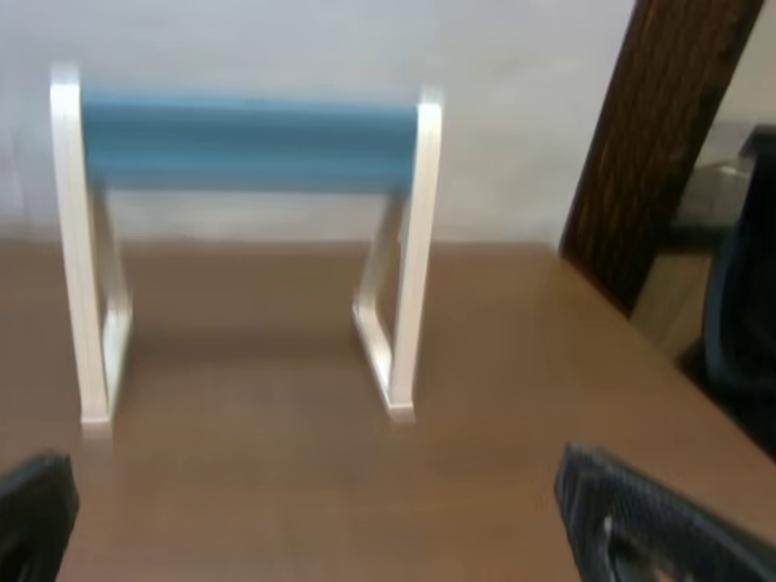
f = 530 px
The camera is 39.0 centimeters above the work surface.
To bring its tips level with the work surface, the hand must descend 30.8 centimeters.
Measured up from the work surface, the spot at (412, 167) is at 23.0 centimeters.
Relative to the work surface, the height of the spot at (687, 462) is 0.0 centimeters.
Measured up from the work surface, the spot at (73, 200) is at 20.0 centimeters.
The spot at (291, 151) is 23.7 centimeters above the work surface.
